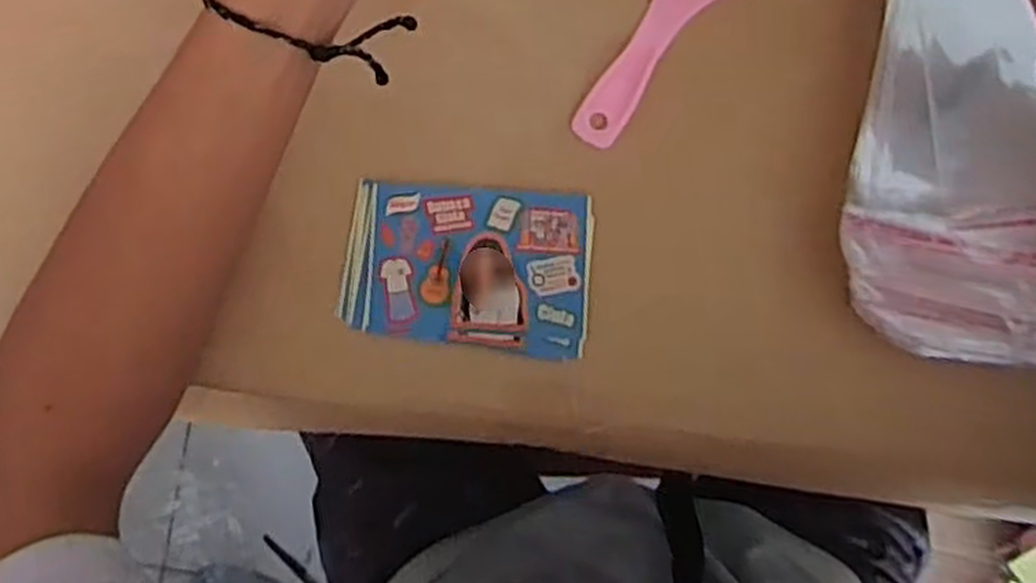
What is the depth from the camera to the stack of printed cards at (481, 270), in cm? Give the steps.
Edges: (342, 271), (590, 271)
Physical size across the line of sight ≈ 10.5 cm
Size in pixels = 590 - 342 = 248 px
Focal length ≈ 900 px
Depth = focal length * physical size / size in pixels = 900 * 10.5 / 248 = 38.1 cm
